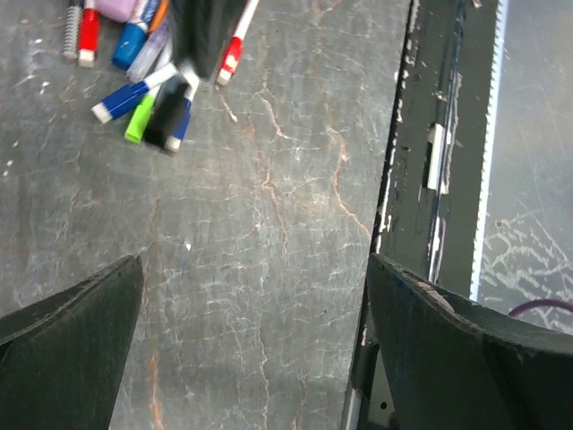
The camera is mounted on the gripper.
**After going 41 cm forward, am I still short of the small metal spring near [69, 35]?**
No.

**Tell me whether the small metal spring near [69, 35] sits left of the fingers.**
Yes.

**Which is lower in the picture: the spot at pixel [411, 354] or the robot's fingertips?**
The spot at pixel [411, 354].

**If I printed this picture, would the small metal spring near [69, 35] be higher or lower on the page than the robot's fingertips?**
Higher.

